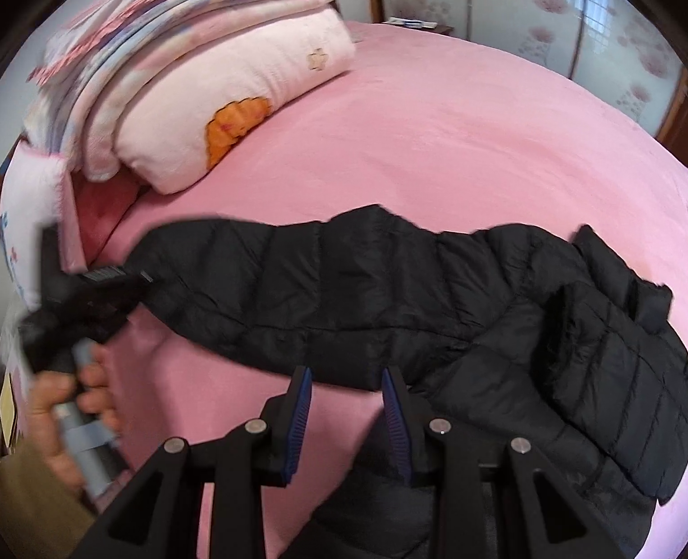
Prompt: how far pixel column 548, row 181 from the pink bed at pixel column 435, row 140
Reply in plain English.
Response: Close to 8.7 in.

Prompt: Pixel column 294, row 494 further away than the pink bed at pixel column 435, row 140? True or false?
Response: False

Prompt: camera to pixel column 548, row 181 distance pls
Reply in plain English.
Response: The camera is 14.9 in from pixel column 548, row 181.

